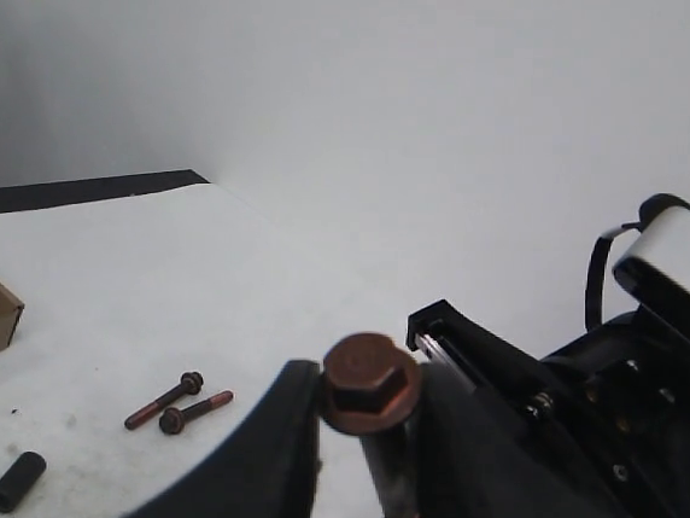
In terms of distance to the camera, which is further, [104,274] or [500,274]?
[500,274]

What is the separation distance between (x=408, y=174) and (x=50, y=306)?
42.0 cm

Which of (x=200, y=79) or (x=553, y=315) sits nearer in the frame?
(x=553, y=315)

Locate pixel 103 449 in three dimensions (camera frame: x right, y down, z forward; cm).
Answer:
(-16.7, 13.2, 42.3)

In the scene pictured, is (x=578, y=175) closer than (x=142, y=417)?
No

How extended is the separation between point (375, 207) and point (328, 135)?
0.374 feet

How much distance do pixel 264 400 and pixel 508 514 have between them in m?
0.04

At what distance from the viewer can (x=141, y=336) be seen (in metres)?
0.54

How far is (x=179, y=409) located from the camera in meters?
0.46

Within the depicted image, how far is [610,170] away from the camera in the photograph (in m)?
0.61

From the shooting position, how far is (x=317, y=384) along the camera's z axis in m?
0.11

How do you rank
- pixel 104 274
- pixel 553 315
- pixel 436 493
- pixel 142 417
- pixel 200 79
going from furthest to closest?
pixel 200 79
pixel 553 315
pixel 104 274
pixel 142 417
pixel 436 493

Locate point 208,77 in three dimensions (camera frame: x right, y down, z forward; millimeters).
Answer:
(-196, -260, 859)

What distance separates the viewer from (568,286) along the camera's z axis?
0.67 m

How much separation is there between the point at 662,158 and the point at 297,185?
0.45m

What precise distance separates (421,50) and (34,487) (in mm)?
569

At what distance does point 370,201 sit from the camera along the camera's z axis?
774 mm

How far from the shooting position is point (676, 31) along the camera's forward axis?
0.56 metres

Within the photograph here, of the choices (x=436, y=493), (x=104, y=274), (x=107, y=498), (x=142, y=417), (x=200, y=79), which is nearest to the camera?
(x=436, y=493)

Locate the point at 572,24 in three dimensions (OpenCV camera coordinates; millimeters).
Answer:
(232, -239, 602)

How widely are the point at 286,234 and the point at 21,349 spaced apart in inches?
17.03

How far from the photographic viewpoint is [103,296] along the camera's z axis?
22.32 inches

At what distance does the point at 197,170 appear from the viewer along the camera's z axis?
90.7 centimetres
